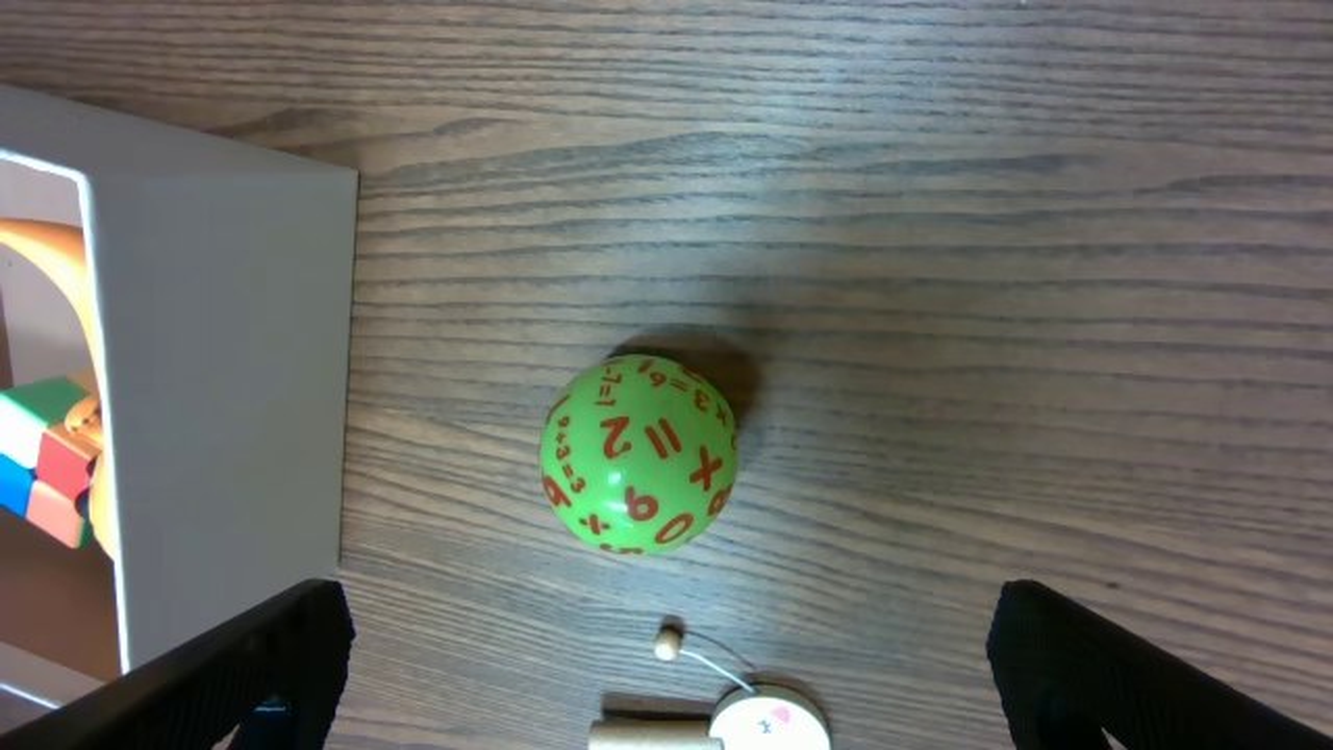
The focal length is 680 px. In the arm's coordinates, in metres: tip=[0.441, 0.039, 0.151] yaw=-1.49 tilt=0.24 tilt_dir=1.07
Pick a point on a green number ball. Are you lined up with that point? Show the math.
Green number ball: at (640, 451)
Where the gripper would land: (750, 343)
Error right in the image: about -0.025 m
Error up in the image: about -0.017 m
Image right, in the arm's axes = (cos(yaw), sin(yaw)) = (cos(-1.49), sin(-1.49)) = (0.081, -0.997)
Image up, in the arm's axes = (-sin(yaw), cos(yaw)) = (0.997, 0.081)
Move = error right * image right + error up * image up = -0.025 * (0.081, -0.997) + (-0.017) * (0.997, 0.081) = (-0.019, 0.024) m
New position = tip + move = (0.441, 0.039) + (-0.019, 0.024) = (0.422, 0.063) m
Distance to move = sqrt((-0.019)^2 + 0.024^2) = 0.031 m
Lined up (within 0.02 m)? 0.031 >= 0.02, so no
